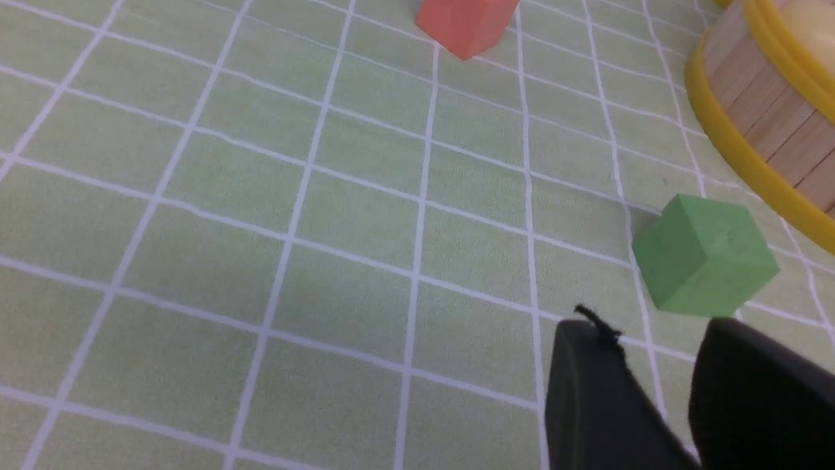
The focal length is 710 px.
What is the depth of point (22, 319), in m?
0.204
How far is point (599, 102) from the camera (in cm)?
38.3
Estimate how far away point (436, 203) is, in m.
0.290
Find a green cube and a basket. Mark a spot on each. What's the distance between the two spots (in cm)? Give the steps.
Green cube: at (706, 261), depth ≈ 27.1 cm
Basket: at (787, 118), depth ≈ 35.5 cm
Offset across the image ≈ 10.1 cm
Depth offset = 35.5 - 27.1 = 8.4 cm
Straight-line distance = √(offset across the image² + depth offset²) = √(10.1² + 8.4²) = 13.1 cm
